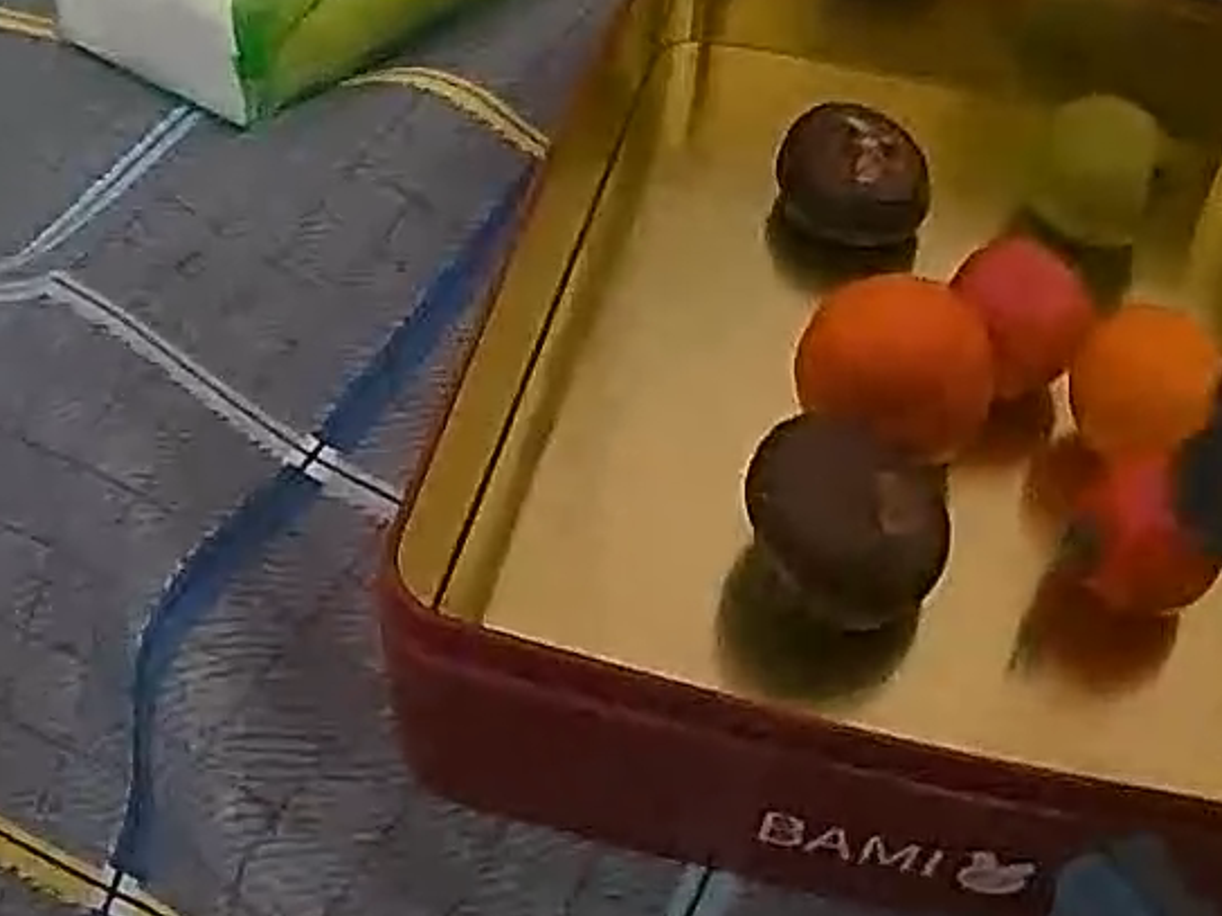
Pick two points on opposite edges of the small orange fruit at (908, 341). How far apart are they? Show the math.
True size ≈ 3.1 cm
Edge pixels: (873, 429), (933, 281)
Size in pixels = √((933 - 873)² + (429 - 281)²) = 160 px
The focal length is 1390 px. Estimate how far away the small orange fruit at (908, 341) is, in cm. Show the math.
Distance = focal length × true size / size in pixels = 1390 × 3.1 / 160 = 26.9 cm
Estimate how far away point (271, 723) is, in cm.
22.8
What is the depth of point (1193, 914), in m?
0.08
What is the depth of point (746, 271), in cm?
31.2
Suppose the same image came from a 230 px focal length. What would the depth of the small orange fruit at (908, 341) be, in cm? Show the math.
Distance = focal length × true size / size in pixels = 230 × 3.1 / 160 = 4.5 cm
